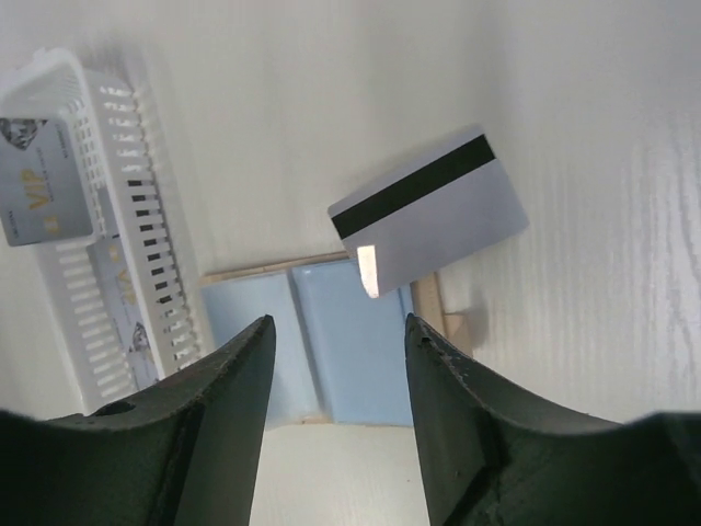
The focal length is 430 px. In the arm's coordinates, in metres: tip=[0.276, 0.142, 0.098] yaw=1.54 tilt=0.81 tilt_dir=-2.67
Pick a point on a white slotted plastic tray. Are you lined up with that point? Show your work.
White slotted plastic tray: pixel (52, 87)
Spot straight below the gripper: (411, 281)
Offset right in the picture ≈ -0.244 m
Offset up in the picture ≈ 0.112 m
Picture right, in the arm's axes = (cos(yaw), sin(yaw)) = (cos(1.54), sin(1.54)) = (0.031, 1.000)
Picture up, in the arm's axes = (-sin(yaw), cos(yaw)) = (-1.000, 0.031)
Move = offset right * picture right + offset up * picture up = -0.244 * (0.031, 1.000) + 0.112 * (-1.000, 0.031) = (-0.120, -0.241) m
Goal = tip + move = (0.276, 0.142) + (-0.120, -0.241) = (0.156, -0.099) m
Distance to move = sqrt((-0.120)^2 + (-0.241)^2) = 0.269 m
Lined up (within 0.02 m)? 0.269 >= 0.02, so no
